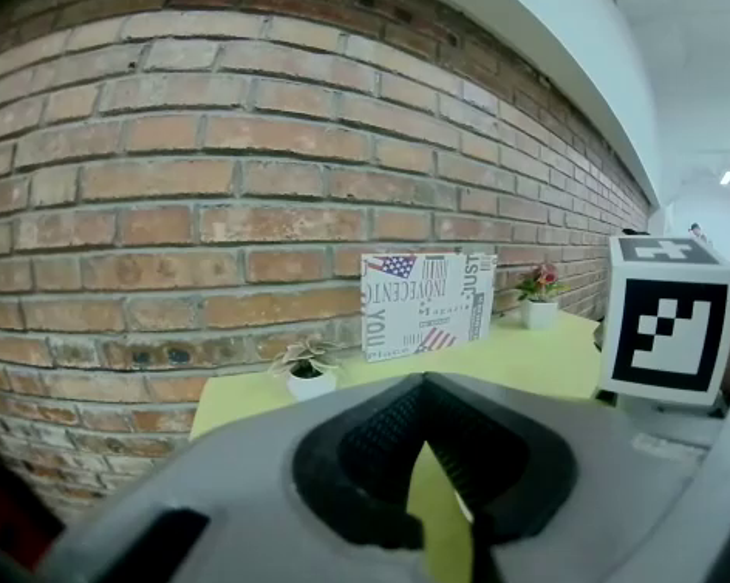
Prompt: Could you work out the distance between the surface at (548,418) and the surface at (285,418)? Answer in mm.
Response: 89 millimetres

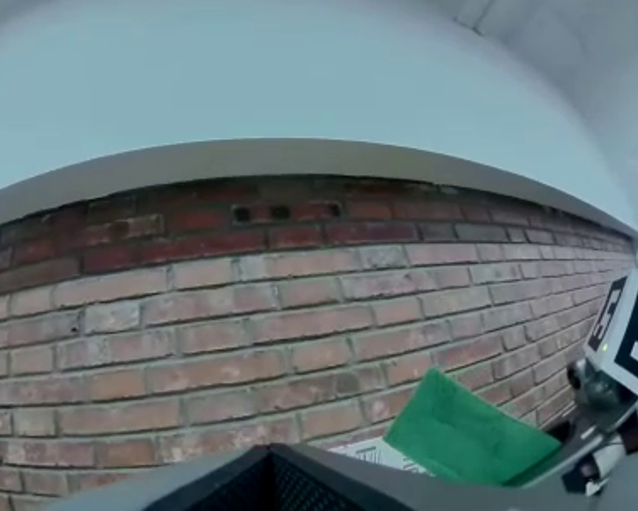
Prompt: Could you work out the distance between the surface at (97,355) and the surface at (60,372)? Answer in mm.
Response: 87 millimetres

